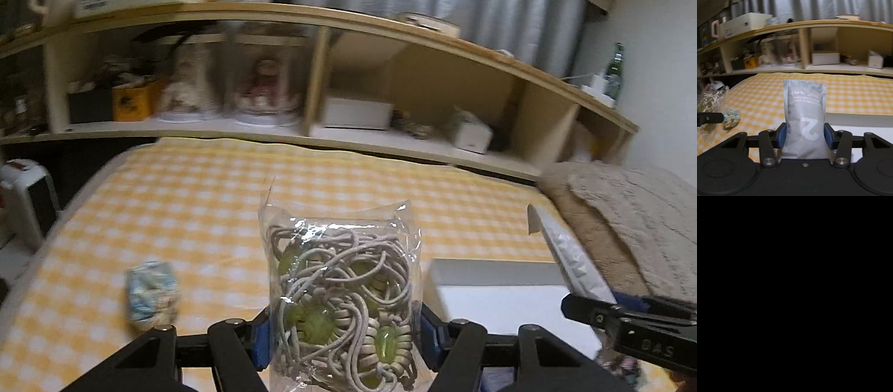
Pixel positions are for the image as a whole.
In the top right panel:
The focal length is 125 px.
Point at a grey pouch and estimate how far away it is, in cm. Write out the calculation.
Location: (805, 117)
Endpoints: (785, 119), (824, 120)
Size in the image = sqrt((824 - 785)^2 + (120 - 119)^2) = 39 px
Actual size: about 4.1 cm
Depth = focal length * actual size / size in the image = 125 * 4.1 / 39 = 13.1 cm
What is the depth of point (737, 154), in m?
0.055
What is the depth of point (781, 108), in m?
0.492
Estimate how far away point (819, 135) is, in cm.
11.5
